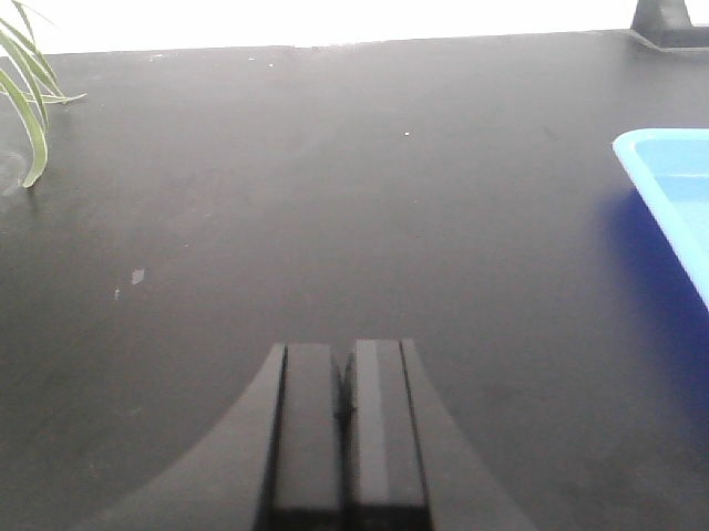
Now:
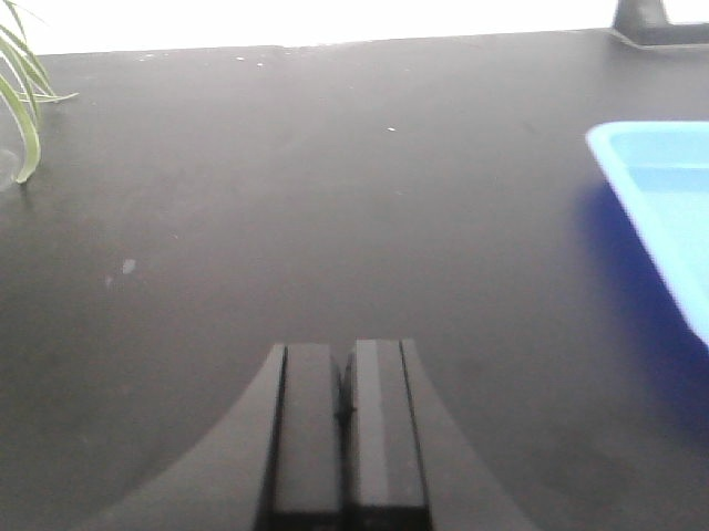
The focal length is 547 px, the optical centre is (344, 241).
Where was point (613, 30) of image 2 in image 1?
[632, 31]
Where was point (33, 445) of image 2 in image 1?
[37, 469]
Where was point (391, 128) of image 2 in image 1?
[407, 133]
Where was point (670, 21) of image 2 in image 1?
[692, 22]
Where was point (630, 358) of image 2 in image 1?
[665, 383]
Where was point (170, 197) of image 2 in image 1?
[179, 203]
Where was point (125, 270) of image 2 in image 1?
[134, 281]
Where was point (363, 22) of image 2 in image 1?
[377, 22]
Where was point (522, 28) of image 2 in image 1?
[539, 28]
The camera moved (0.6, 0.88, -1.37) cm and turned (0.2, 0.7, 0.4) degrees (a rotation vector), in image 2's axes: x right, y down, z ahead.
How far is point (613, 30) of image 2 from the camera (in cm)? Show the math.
Match in image 1: (632, 31)
Lens distortion: small
Corrected for the turn = (632, 31) rotated by (-0.2, -0.7, -0.4) degrees = (622, 33)
Disparity in x = 622 − 613 = 9 px, too small to triangulate
Depth by eye ≈ 73.7 cm
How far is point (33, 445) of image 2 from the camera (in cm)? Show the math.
Match in image 1: (37, 469)
Lens distortion: small
Corrected for the turn = (37, 469) rotated by (-0.2, -0.7, -0.4) degrees = (29, 475)
Disparity in y = 475 − 445 = 30 px
Pixels from centre = 475 − 241 = 234 px
Depth = (focal length × move down − pixels from centre × move ahead) / disparity = (547 × 0.88 − 234 × (-1.37)) / 30 = (481.36 − (-320.58)) / 30 = 801.94 / 30 = 26.7 cm
